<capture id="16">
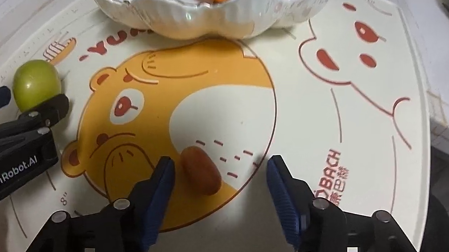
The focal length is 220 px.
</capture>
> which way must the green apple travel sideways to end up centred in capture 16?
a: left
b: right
b
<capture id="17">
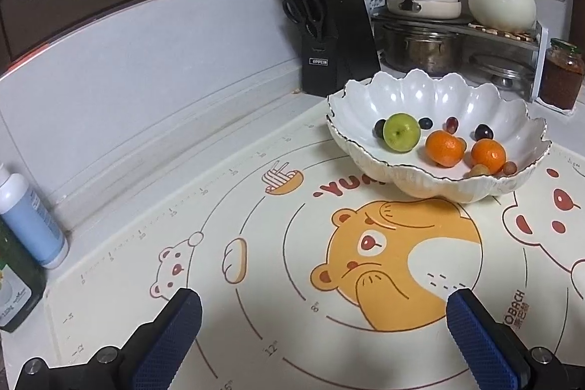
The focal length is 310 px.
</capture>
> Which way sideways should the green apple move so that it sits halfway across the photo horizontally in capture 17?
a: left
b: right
a
